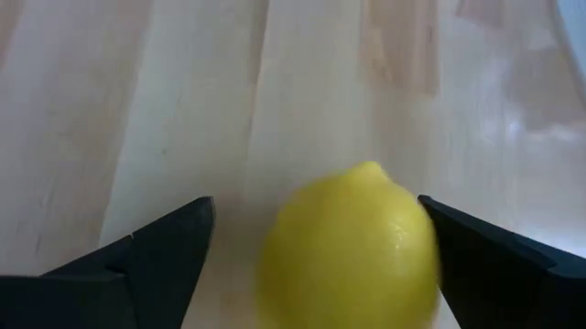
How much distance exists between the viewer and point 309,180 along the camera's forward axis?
0.121 meters

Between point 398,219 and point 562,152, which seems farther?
point 562,152

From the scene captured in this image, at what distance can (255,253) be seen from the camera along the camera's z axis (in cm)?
11.1

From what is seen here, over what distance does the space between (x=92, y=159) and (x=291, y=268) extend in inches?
3.13

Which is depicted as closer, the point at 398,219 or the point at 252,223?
the point at 398,219

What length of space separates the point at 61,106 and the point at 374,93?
0.124 m

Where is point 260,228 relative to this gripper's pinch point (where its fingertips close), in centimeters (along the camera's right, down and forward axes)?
(-2.3, 0.5, 0.4)

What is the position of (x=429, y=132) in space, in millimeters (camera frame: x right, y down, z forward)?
(64, -15, 139)

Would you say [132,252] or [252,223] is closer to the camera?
[132,252]

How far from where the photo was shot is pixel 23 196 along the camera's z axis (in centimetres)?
9.7

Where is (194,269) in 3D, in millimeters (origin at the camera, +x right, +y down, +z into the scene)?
(-30, 32, 90)

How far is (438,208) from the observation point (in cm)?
9.3

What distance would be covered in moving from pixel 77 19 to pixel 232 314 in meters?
0.124

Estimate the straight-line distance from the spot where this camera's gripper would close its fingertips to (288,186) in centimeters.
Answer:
1.8

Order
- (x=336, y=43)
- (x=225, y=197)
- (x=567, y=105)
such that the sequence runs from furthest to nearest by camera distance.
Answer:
1. (x=567, y=105)
2. (x=336, y=43)
3. (x=225, y=197)

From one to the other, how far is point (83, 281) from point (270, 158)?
77mm

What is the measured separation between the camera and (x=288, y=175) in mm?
119

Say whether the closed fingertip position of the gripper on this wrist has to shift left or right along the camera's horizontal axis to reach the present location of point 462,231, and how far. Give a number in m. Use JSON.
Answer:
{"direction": "right", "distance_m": 0.036}

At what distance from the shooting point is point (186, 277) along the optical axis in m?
0.085

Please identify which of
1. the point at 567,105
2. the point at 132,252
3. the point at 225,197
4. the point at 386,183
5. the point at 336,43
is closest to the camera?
the point at 132,252

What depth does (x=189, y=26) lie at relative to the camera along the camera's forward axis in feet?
0.400

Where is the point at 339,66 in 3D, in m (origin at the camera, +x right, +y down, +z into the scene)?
(0.021, -0.045, 0.135)

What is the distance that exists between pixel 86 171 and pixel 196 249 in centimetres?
5.0

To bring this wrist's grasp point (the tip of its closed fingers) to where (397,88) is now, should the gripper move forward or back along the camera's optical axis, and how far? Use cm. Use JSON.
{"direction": "forward", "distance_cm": 3.1}

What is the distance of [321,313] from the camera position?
74 millimetres

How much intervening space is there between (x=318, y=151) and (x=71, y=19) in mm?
107

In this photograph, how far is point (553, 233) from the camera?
0.144 meters
